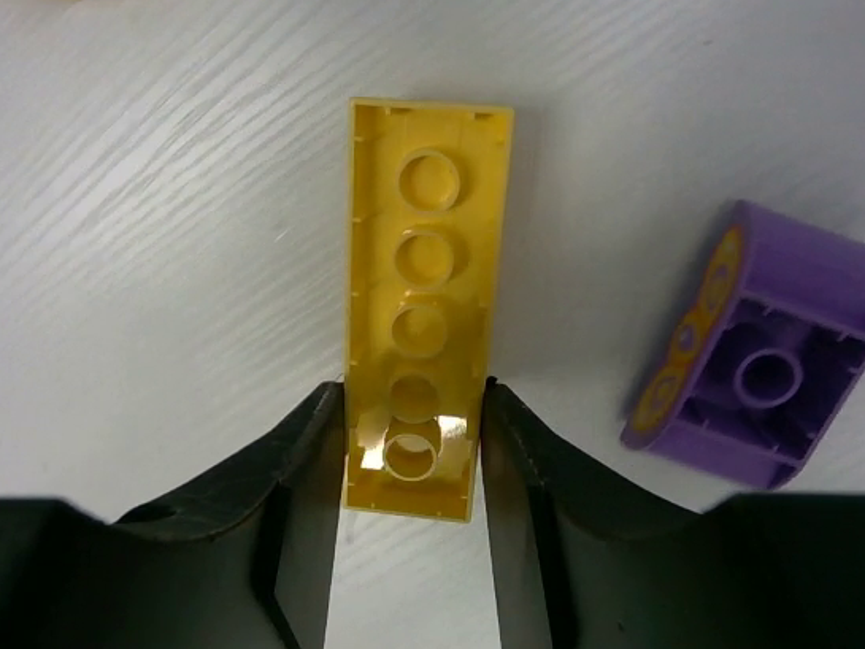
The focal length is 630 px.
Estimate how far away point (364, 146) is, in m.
0.12
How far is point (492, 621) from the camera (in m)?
0.18
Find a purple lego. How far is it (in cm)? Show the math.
Pixel: (786, 324)
Edges: (709, 472), (829, 232)
Size in the image = sqrt((829 - 709)**2 + (472 - 232)**2) = 268 px
Real size ~ 5.6 cm
Depth = focal length * real size / size in the image = 630 * 5.6 / 268 = 13.2 cm
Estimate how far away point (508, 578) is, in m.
0.10
